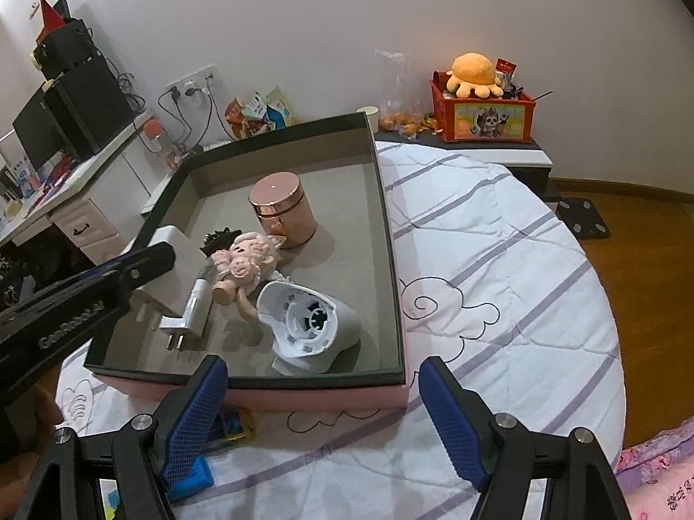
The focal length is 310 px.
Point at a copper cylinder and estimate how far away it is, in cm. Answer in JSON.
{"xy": [278, 200], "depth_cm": 23.1}
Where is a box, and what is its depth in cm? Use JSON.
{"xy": [471, 118], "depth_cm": 77.7}
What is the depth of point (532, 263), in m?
0.201
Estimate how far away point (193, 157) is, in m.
0.341
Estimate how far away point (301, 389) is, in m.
0.147
